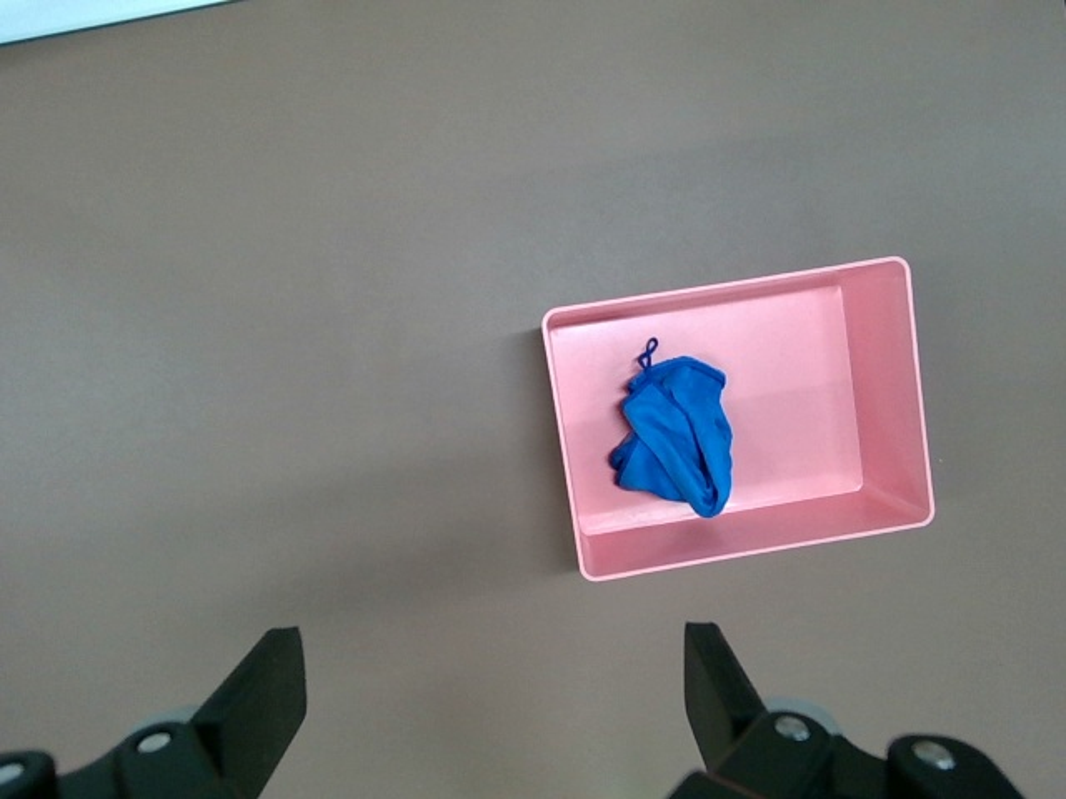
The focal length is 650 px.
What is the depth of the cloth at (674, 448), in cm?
63.2
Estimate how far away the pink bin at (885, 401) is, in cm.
58.8
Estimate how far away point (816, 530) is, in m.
0.595
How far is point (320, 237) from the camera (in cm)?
62.8
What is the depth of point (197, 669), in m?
0.662
